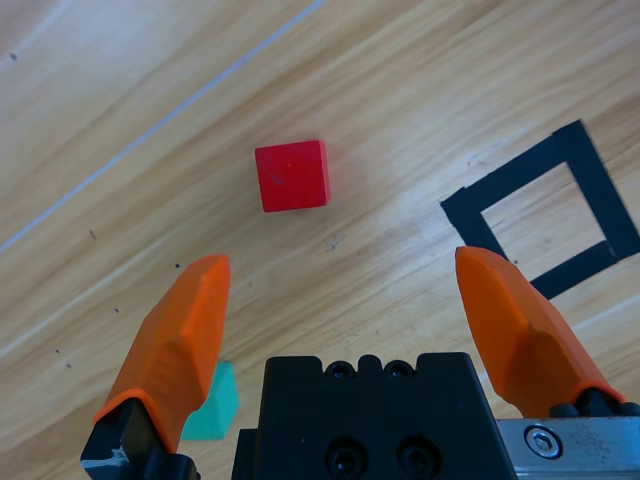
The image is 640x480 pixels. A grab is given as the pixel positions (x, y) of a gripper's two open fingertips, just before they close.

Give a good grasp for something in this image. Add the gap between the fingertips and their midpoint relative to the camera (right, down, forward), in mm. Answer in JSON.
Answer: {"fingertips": [[253, 177], [343, 171]], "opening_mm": 62, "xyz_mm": [-14, -46, 266]}

